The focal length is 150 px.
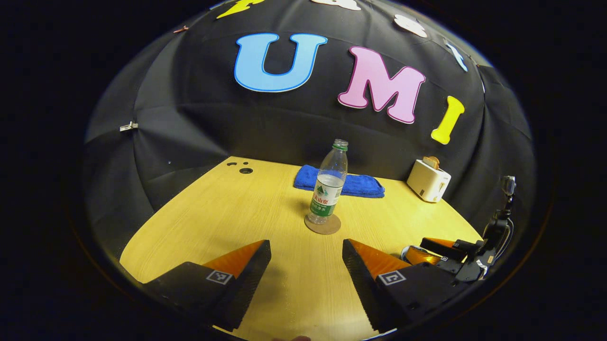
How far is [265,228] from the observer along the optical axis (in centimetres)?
33.7

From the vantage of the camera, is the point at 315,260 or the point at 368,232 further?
the point at 368,232

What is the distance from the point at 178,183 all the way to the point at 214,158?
259mm

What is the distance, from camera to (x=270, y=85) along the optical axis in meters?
0.45

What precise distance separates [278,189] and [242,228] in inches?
8.54

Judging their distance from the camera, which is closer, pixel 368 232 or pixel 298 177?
pixel 368 232

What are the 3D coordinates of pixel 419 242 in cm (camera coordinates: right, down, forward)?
(36.8, 25.2, 31.5)

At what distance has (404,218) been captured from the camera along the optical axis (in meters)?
0.44

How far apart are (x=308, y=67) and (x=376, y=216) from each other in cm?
63.0

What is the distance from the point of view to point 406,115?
498mm

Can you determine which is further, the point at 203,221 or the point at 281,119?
the point at 281,119

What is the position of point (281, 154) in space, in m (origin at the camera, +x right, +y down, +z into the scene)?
(-0.097, -0.091, 0.661)

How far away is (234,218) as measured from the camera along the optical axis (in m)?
0.35

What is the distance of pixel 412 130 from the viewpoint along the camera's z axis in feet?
1.80

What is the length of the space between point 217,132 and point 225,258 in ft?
2.18

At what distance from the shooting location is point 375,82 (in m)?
0.43

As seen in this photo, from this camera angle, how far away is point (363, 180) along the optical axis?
63.7 cm

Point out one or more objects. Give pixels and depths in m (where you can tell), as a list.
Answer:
- round coaster (325, 228): 0.363 m
- teacup (404, 252)
- white toaster (428, 180): 0.547 m
- clear water bottle (327, 189)
- folded blue towel (350, 185): 0.590 m
